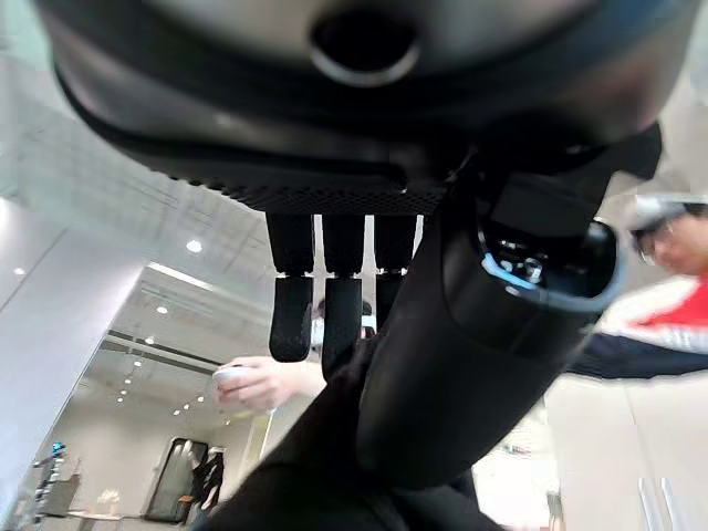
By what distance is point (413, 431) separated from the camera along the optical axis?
0.073 m

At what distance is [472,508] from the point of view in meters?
0.098

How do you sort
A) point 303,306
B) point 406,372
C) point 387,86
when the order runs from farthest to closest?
1. point 303,306
2. point 406,372
3. point 387,86

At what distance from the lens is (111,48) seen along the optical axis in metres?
0.042

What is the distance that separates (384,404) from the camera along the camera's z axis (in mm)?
75

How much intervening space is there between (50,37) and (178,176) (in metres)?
0.026

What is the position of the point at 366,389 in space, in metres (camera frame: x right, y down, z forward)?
(-0.001, 0.027, 0.081)

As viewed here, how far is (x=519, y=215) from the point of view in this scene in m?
0.058

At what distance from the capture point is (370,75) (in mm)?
46

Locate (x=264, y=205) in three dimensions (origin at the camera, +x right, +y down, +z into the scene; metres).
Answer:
(-0.030, -0.021, 0.096)

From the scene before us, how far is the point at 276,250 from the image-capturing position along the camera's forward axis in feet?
0.467

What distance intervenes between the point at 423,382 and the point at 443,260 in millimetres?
25

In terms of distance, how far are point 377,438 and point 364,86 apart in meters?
0.072

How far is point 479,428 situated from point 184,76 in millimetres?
79

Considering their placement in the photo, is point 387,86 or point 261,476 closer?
point 387,86

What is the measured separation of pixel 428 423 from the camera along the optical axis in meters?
0.071

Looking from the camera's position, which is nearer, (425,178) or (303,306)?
(425,178)

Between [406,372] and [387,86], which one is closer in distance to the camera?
[387,86]

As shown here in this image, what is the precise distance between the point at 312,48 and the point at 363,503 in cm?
9.4

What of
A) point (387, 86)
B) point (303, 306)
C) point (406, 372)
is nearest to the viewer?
point (387, 86)

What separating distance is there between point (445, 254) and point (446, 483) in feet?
0.212

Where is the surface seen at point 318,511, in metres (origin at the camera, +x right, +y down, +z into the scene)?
(-0.012, 0.054, 0.078)

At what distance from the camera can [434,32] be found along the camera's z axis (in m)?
0.041
